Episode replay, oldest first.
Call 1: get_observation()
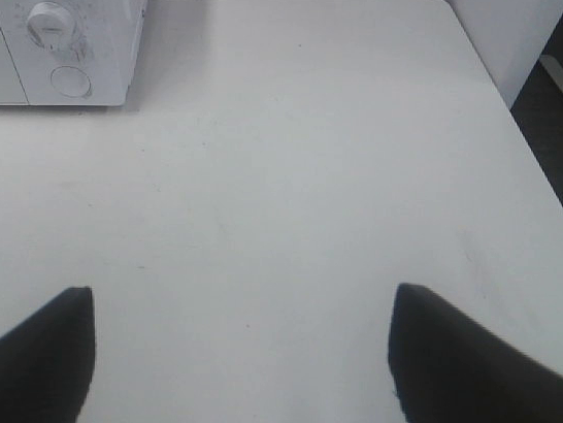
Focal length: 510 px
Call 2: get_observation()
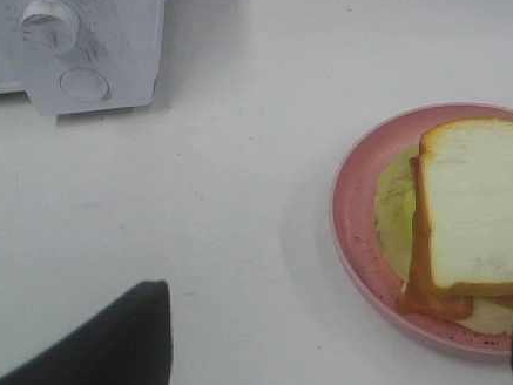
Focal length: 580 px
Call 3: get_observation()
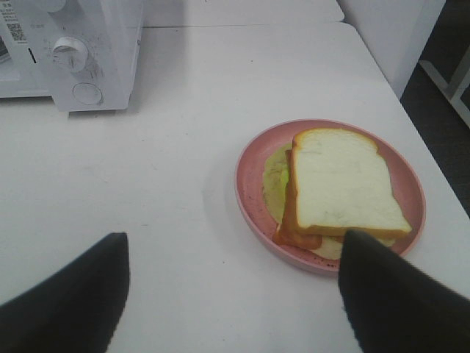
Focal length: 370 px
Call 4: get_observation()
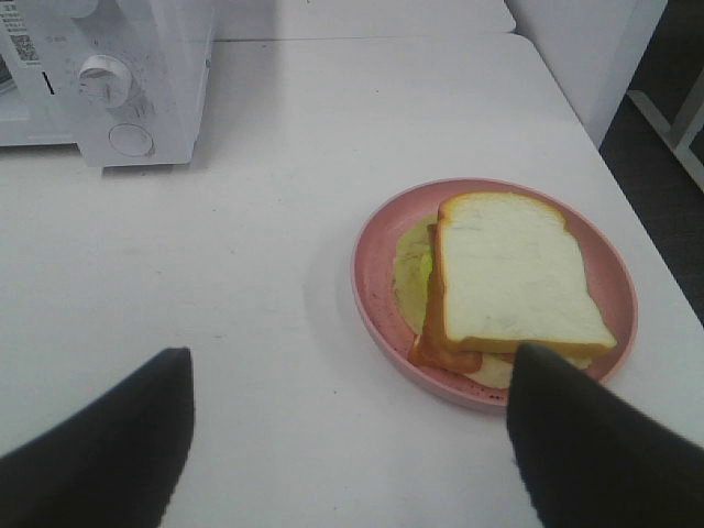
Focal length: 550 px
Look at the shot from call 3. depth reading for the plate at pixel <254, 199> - 0.424 metres
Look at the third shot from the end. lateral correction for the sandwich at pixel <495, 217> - right
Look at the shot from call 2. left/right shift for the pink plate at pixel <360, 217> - 0.020 metres right
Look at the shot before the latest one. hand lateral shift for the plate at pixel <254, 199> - 0.028 metres right
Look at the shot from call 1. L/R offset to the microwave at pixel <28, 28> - 0.169 metres left
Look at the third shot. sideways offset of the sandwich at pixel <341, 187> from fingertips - 0.116 metres right
